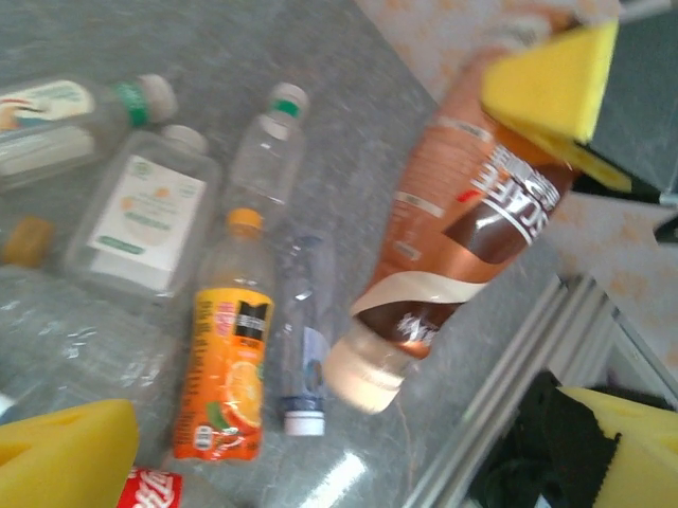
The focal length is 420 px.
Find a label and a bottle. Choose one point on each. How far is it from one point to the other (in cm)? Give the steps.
Label: pixel (59, 100), depth ≈ 31.7 cm
Bottle: pixel (61, 122), depth ≈ 31.4 cm
Offset across the image ≈ 1.8 cm
Depth offset = 31.7 - 31.4 = 0.3 cm
Straight-line distance = √(offset across the image² + depth offset²) = √(1.8² + 0.3²) = 1.8 cm
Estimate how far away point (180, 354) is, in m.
0.344
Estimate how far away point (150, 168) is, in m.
0.338
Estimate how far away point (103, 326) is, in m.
0.283
